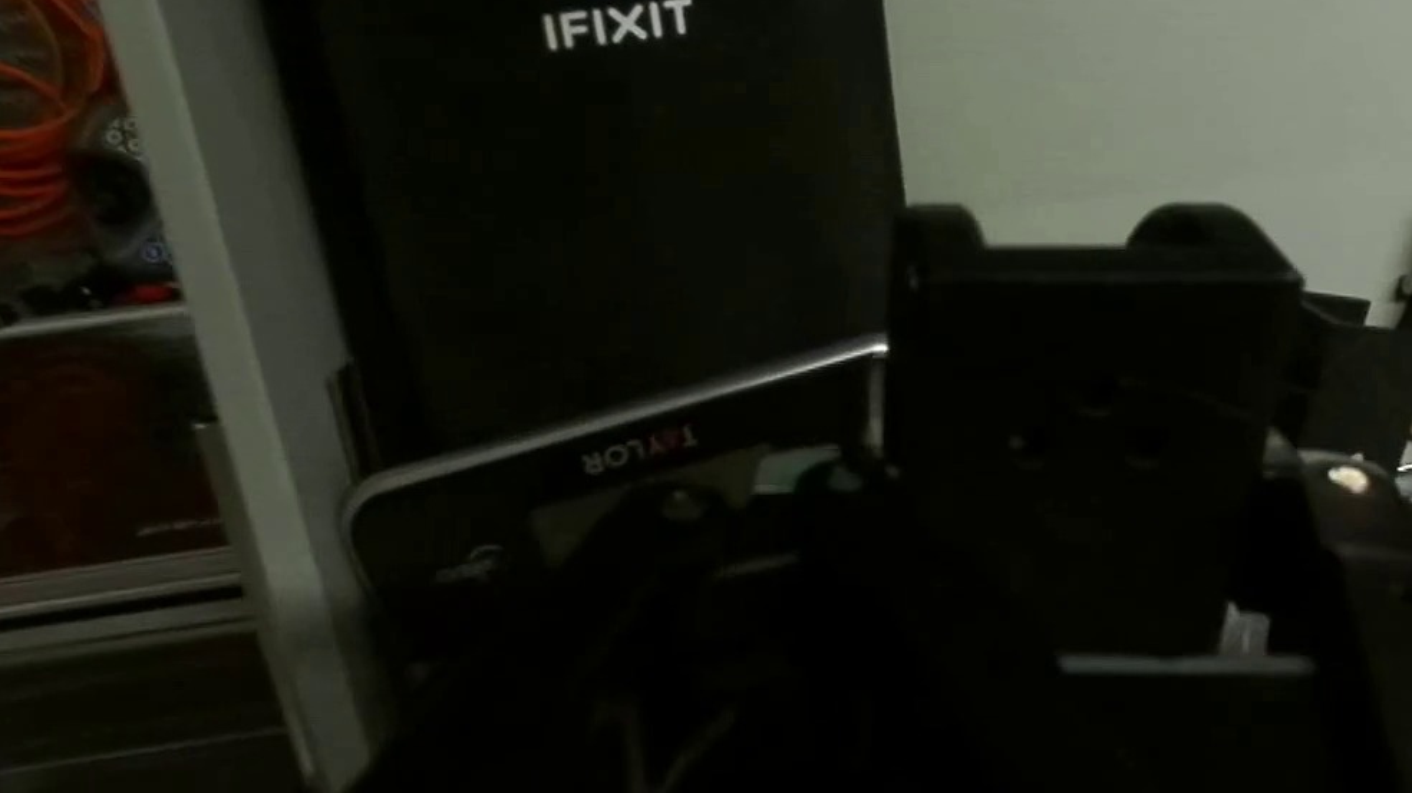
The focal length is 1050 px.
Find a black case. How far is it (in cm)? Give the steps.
Location: (604, 210)
Endpoints: (295, 118), (885, 54)
Apparent size = √((885 − 295)² + (118 − 54)²) = 593 px
Physical size ≈ 14.4 cm
Distance = focal length × physical size ÷ apparent size = 1050 × 14.4 ÷ 593 = 25.5 cm
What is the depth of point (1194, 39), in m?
0.289
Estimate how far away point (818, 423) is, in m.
0.271
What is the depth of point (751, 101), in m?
0.255
